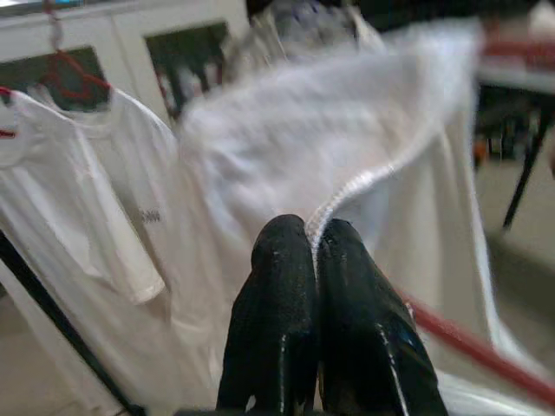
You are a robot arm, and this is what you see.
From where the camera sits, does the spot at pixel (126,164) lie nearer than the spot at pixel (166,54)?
Yes.
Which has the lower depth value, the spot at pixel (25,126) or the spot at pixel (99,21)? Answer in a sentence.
The spot at pixel (25,126) is in front.
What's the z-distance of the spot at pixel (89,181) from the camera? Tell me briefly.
About 442 millimetres.
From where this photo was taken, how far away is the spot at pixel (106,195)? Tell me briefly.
About 451 millimetres from the camera.
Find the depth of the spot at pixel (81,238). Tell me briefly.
Around 499 millimetres.
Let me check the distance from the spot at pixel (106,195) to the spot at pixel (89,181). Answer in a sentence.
They're about 25 millimetres apart.
